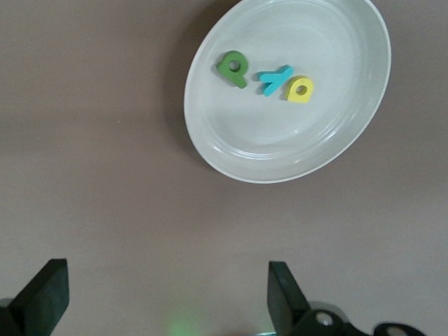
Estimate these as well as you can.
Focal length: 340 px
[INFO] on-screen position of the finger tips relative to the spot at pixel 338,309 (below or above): above
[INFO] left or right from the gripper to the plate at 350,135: right
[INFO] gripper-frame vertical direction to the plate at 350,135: up
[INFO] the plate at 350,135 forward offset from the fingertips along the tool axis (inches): 7.7
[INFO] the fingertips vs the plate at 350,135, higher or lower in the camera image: lower
